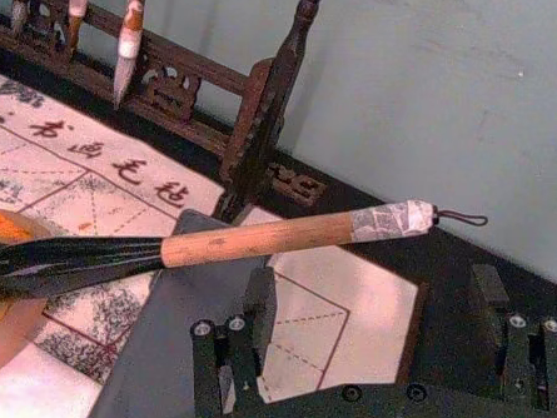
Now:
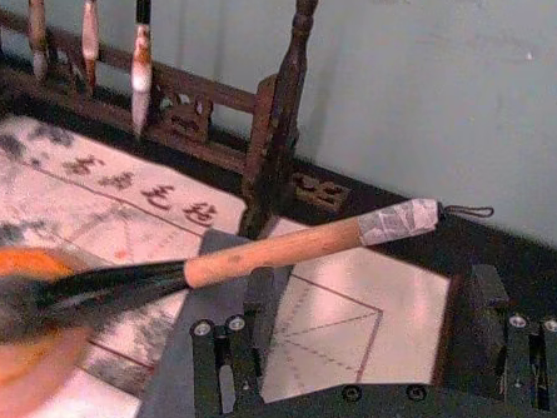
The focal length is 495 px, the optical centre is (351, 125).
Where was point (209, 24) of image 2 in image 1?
[201, 0]
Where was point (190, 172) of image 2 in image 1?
[166, 149]
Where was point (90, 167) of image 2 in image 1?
[59, 131]
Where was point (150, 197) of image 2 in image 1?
[121, 170]
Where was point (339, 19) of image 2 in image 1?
[337, 12]
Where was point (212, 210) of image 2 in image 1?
[184, 191]
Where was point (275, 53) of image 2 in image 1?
[270, 37]
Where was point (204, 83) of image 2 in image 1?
[195, 58]
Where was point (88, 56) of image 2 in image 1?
[73, 15]
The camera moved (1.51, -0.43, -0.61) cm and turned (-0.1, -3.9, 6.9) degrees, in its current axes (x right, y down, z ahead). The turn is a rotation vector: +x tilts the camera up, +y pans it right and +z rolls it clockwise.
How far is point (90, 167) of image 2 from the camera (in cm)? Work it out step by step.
Same point in image 1: (59, 131)
Lens distortion: small
Corrected for the turn = (59, 131) rotated by (0.1, 3.9, -6.9) degrees = (105, 162)
Disparity in x = 105 - 90 = 15 px
Pixels from centre = 105 - 351 = -246 px
Depth = (focal length * move right - pixels from centre * move ahead) / disparity = (495 * 1.51 - (-246) * (-0.61)) / 15 = (747.45 - 150.06) / 15 = 597.39 / 15 = 39.8 cm
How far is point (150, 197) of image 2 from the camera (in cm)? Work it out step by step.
Same point in image 1: (121, 170)
Lens distortion: small
Corrected for the turn = (121, 170) rotated by (0.1, 3.9, -6.9) degrees = (167, 192)
Disparity in x = 167 - 150 = 17 px
Pixels from centre = 167 - 351 = -184 px
Depth = (focal length * move right - pixels from centre * move ahead) / disparity = (495 * 1.51 - (-184) * (-0.61)) / 17 = (747.45 - 112.24) / 17 = 635.21 / 17 = 37.4 cm
